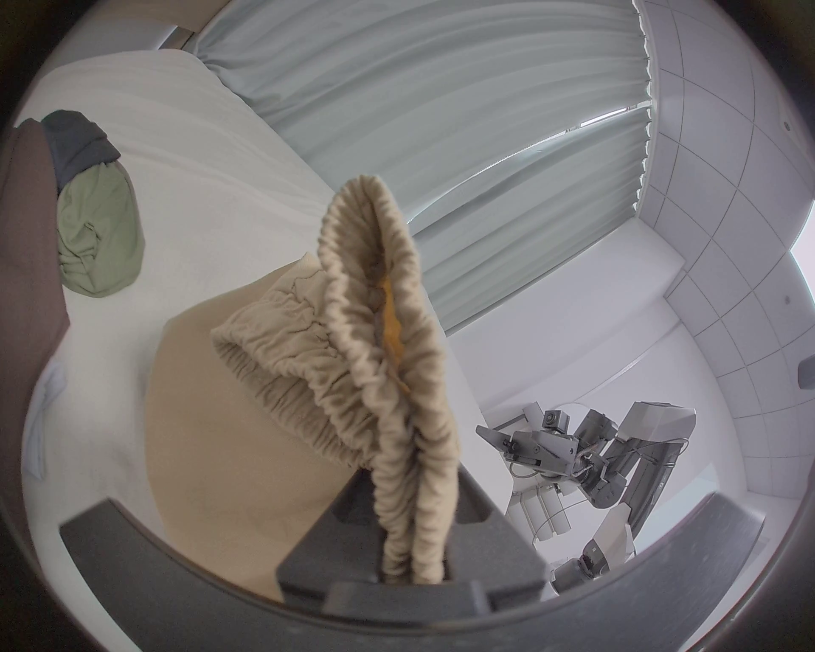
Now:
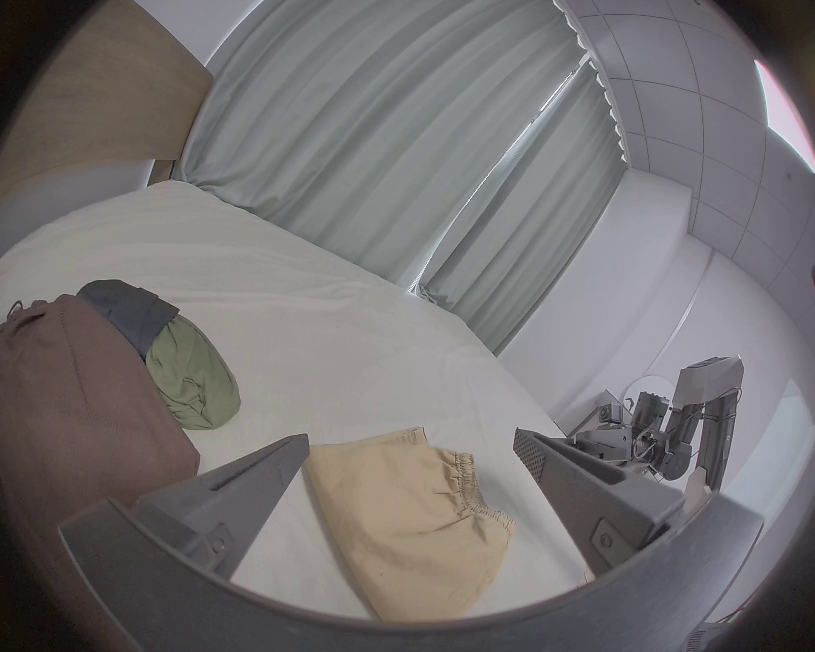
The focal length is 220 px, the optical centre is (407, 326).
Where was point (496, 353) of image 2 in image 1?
[448, 332]
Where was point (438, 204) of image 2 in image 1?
[444, 164]
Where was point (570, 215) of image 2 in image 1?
[565, 232]
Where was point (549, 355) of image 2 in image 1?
[496, 352]
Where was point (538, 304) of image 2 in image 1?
[502, 301]
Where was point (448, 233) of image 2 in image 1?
[443, 197]
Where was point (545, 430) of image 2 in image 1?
[474, 418]
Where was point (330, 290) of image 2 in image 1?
[298, 202]
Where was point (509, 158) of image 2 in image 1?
[532, 151]
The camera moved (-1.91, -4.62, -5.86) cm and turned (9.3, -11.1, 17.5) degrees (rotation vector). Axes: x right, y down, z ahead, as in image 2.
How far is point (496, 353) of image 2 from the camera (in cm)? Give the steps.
Match in image 1: (448, 332)
Lens distortion: small
With the camera's turn undone = (448, 332) rotated by (-9.3, 11.1, -17.5) degrees = (500, 349)
Shift in x = 500 − 496 = 4 px, too small to triangulate
Depth by eye ≈ 219.6 cm
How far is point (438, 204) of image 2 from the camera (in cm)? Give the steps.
Match in image 1: (444, 164)
Lens distortion: too large to triangulate
Depth by eye ≈ 115.1 cm
